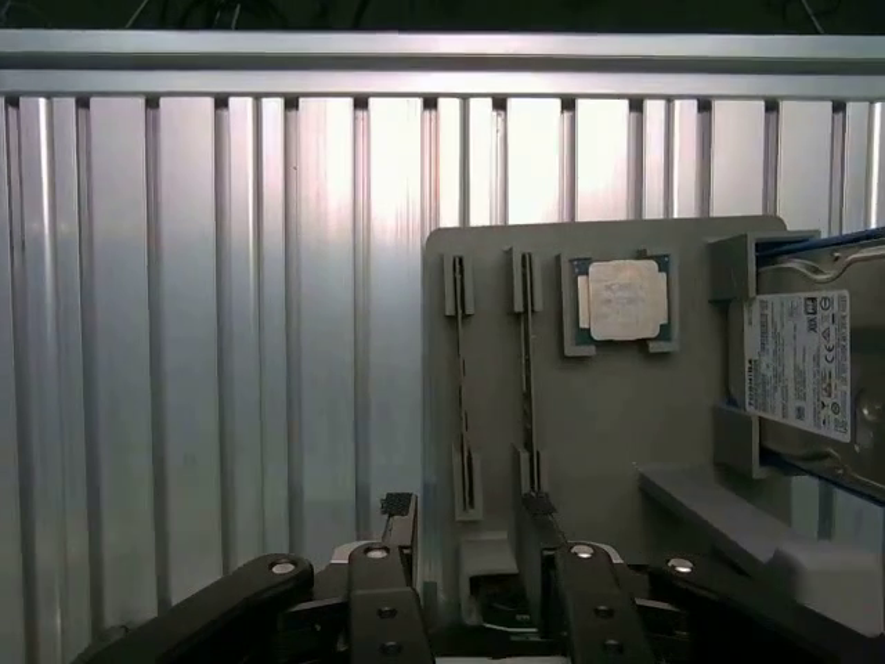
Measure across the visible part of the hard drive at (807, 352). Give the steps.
True size: about 10.6 cm
Edge pixels: (807, 241), (807, 472)
Size in pixels = 472 - 241 = 231 px
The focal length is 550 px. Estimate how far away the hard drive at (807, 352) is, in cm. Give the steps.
Distance = focal length * true size / size in pixels = 550 * 10.6 / 231 = 25.2 cm
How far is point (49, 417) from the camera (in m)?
0.31
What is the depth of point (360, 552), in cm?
10.5
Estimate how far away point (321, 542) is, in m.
0.32
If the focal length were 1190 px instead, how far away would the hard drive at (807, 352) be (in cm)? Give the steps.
Distance = focal length * true size / size in pixels = 1190 * 10.6 / 231 = 54.6 cm
